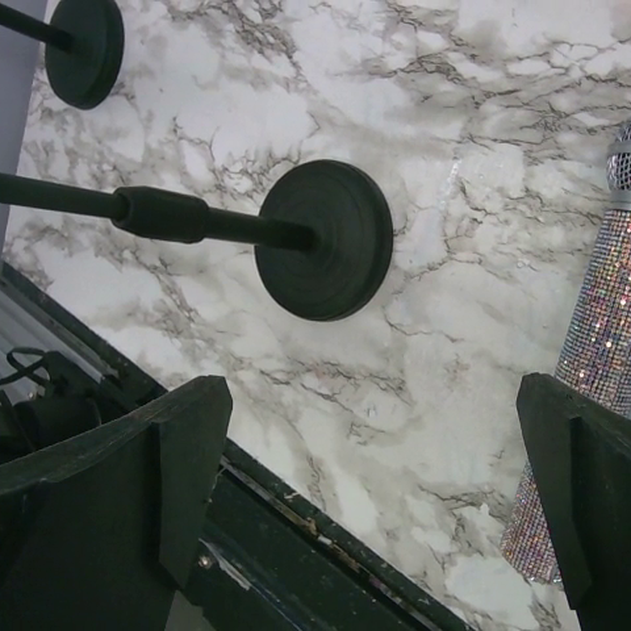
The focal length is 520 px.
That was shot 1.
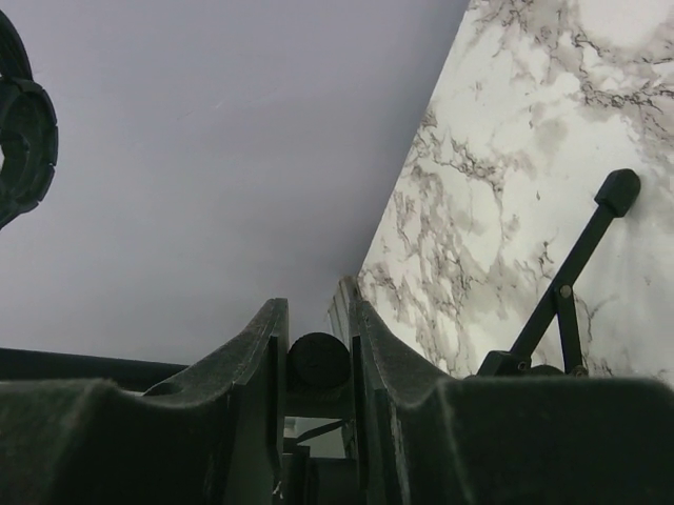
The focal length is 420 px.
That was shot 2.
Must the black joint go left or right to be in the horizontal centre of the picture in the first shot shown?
right
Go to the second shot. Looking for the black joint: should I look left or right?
right
